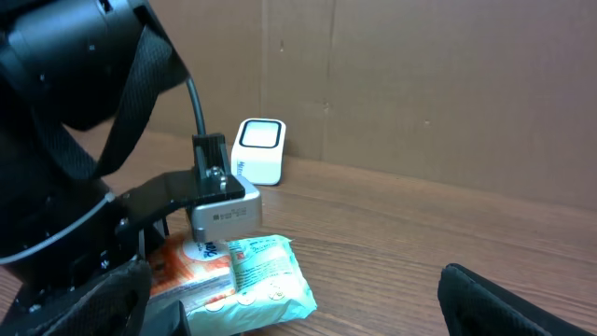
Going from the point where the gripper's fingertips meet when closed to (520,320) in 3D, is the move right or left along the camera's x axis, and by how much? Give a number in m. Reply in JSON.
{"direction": "right", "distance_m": 0.046}

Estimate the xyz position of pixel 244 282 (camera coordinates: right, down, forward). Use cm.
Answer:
(-3.3, 7.5, 19.7)

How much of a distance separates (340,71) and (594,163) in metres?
0.448

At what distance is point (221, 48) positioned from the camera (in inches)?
25.51

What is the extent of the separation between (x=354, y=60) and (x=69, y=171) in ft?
1.685

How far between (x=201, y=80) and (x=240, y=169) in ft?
0.944

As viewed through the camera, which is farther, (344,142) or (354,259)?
(344,142)

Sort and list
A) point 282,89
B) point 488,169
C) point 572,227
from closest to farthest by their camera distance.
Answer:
point 572,227 < point 488,169 < point 282,89

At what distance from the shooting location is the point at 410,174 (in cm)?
60.4

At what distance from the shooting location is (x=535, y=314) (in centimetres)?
6.2

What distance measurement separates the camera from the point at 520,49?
470 millimetres

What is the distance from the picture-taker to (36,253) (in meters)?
0.136

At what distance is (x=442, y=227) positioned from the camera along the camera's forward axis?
0.451 meters

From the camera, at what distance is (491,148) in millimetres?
536

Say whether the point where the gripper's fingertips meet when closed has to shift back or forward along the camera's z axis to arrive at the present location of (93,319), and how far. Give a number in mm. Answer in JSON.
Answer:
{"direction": "back", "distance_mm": 24}

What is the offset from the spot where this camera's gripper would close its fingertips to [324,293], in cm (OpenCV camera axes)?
(3.1, 10.3, 23.3)

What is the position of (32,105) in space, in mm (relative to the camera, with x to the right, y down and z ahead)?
(-107, -25, 121)

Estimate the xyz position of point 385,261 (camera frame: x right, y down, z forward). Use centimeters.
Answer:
(11.2, 11.9, 37.7)

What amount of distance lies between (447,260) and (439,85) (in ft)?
0.999

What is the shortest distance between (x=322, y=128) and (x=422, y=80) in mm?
209

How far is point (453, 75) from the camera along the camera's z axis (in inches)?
20.22

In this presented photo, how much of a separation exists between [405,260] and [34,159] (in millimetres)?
375

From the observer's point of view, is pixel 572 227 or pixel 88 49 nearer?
pixel 88 49

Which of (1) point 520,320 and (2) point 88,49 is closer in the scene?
(1) point 520,320

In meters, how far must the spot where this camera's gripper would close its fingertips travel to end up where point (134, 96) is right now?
0.104

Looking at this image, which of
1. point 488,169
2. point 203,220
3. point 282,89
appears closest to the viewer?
point 203,220

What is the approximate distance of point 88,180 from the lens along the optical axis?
0.501 feet
